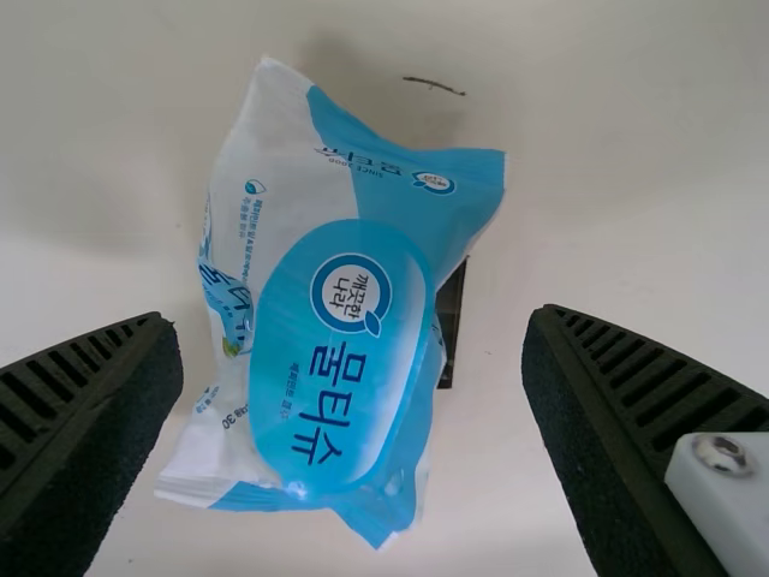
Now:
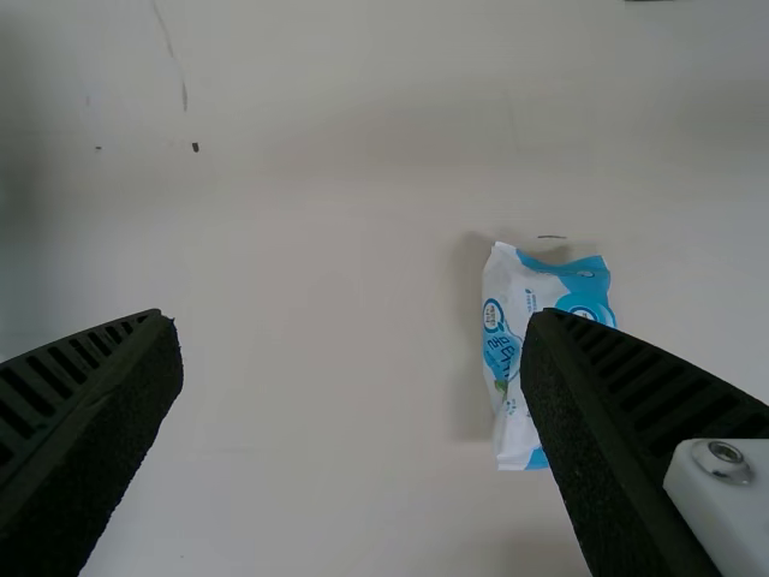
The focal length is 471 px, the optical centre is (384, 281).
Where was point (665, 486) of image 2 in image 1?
on the gripper
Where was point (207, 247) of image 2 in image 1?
out of view
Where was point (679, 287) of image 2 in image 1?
[672, 258]
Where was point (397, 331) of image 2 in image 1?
[50, 196]
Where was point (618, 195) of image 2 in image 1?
[632, 33]
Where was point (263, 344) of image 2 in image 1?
out of view
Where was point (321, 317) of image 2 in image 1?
out of view
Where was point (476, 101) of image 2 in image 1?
out of view
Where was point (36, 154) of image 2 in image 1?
out of view
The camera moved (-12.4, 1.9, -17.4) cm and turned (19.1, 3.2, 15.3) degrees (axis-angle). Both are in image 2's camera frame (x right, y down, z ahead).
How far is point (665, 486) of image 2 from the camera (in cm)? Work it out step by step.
In image 1: it moves with the camera, so can't triangulate
Estimated depth ≈ 6.6 cm
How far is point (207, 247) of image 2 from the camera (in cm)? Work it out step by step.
In image 1: out of view, so can't triangulate
Estimated depth ≈ 30.1 cm
